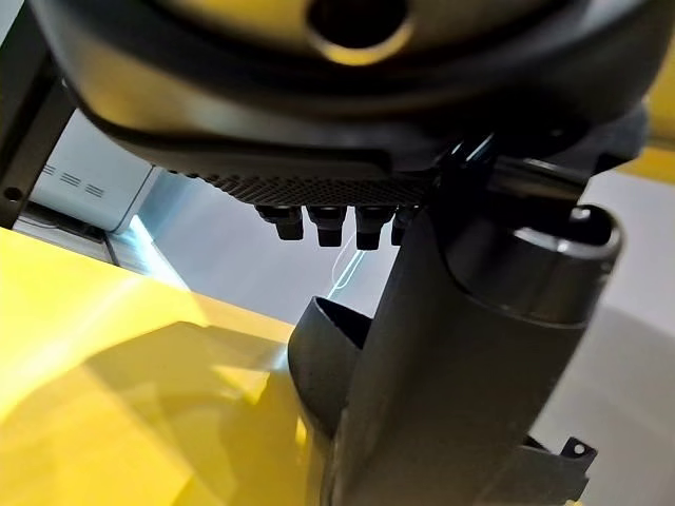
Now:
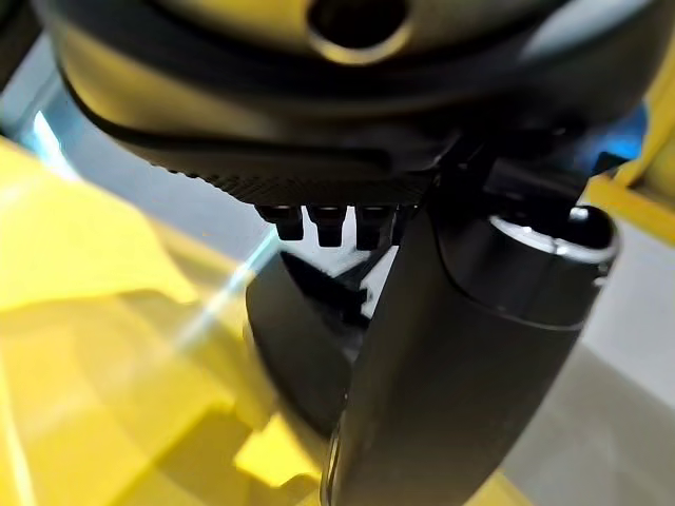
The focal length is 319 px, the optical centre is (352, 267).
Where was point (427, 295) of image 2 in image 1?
on the gripper
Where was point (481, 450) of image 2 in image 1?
on the gripper
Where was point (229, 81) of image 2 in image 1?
on the gripper
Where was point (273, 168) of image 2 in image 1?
on the gripper
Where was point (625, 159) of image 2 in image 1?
on the gripper
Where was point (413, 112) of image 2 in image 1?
on the gripper
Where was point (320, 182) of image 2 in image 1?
on the gripper
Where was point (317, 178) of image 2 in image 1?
on the gripper
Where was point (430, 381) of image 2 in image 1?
on the gripper
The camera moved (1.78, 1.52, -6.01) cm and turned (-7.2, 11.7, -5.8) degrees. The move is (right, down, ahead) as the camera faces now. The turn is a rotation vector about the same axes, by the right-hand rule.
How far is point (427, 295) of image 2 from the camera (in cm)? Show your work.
In image 1: it moves with the camera, so can't triangulate
Depth ~ 5.7 cm
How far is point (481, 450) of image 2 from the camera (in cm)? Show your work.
In image 1: it moves with the camera, so can't triangulate
Depth ~ 7.0 cm
